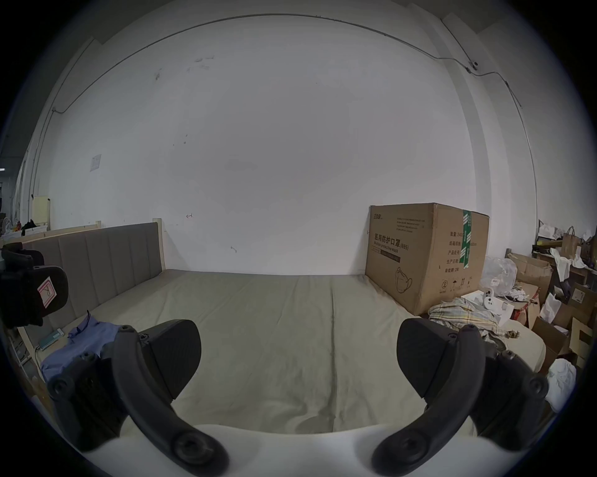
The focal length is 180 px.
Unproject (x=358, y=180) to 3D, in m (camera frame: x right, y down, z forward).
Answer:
(0.410, -0.393, 1.113)

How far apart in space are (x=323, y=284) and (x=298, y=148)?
87.2 centimetres

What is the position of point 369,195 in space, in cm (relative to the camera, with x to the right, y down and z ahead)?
(48.9, -30.1, 113.0)

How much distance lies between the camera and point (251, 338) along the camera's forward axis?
50.2 cm

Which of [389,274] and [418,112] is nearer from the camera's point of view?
[389,274]

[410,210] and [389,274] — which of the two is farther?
[389,274]

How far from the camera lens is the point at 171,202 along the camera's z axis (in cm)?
103.4

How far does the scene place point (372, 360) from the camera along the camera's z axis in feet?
1.332

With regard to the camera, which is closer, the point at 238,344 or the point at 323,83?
the point at 238,344

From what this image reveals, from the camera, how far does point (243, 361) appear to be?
0.400 meters

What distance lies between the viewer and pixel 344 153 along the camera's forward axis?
1.079 metres

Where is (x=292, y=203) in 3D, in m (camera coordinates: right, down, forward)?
(-0.036, -0.223, 1.109)

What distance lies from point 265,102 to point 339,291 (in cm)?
132.0

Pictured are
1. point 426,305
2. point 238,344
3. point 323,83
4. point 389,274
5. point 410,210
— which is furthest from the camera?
point 323,83

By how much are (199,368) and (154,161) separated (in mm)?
1406

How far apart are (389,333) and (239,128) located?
1392 millimetres

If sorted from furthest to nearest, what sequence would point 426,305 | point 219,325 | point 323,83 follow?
point 323,83, point 426,305, point 219,325

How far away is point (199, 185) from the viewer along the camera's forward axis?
1.040 m

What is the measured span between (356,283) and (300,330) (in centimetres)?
57.2

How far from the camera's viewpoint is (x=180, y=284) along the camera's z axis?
2.765 ft

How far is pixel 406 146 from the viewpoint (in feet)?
3.510

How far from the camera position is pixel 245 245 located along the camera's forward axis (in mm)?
1122

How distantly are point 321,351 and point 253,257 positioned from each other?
0.799 m
